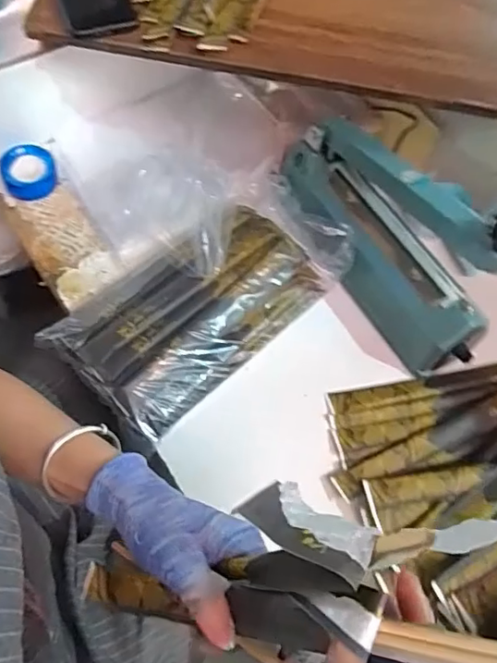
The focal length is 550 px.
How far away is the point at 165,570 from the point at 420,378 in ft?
1.39

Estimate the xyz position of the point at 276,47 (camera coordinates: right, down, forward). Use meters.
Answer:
(0.027, -0.303, 0.637)

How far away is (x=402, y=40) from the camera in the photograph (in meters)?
0.66

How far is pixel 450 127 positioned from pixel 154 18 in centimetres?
36.4

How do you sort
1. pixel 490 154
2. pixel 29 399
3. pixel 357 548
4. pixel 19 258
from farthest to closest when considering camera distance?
pixel 19 258 > pixel 490 154 > pixel 29 399 > pixel 357 548

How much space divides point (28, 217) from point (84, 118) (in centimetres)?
15.8

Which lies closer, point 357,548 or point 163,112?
point 357,548

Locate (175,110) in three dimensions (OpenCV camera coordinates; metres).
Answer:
(-0.104, -0.301, 0.791)

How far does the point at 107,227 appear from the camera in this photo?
2.262 feet

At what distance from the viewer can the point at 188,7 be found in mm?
632

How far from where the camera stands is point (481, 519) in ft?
1.70

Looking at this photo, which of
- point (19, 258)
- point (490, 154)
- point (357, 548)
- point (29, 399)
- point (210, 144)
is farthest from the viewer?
point (19, 258)

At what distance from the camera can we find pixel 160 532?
0.30 meters

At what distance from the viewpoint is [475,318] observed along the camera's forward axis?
58.4 centimetres

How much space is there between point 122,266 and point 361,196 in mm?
284

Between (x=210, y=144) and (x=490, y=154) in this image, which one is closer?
(x=490, y=154)

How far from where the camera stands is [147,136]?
0.77 meters

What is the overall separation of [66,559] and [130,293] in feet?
0.93

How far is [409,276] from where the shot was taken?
0.61m

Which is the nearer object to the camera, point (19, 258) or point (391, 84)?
point (391, 84)

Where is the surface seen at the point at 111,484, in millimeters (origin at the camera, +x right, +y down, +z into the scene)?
(-85, 95, 327)

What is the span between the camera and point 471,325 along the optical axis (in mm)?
583

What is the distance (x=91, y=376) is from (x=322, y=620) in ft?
1.24
